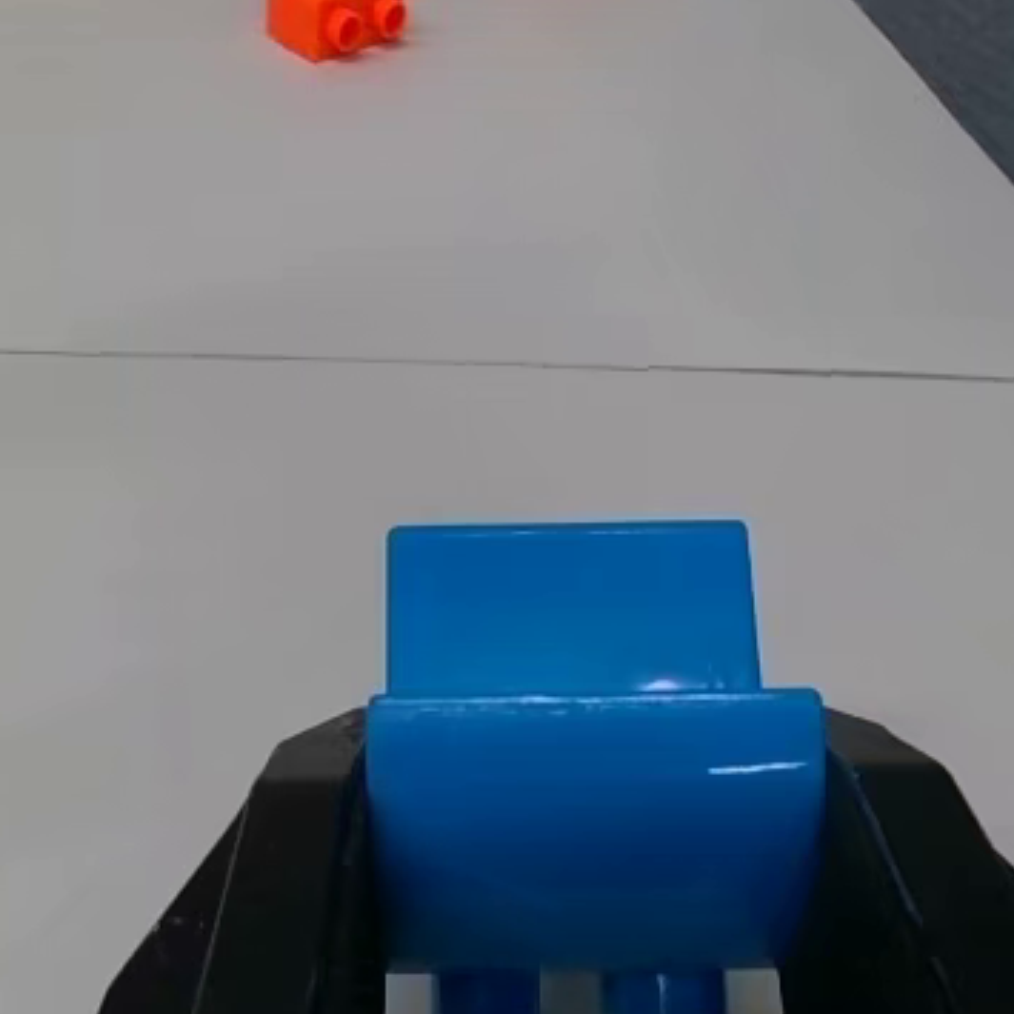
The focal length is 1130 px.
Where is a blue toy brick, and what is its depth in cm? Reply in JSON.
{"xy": [595, 781], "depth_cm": 7.7}
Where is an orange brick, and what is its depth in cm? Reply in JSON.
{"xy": [335, 7], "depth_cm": 31.5}
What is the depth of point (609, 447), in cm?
20.8
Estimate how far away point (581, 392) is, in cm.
21.9
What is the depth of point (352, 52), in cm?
32.4
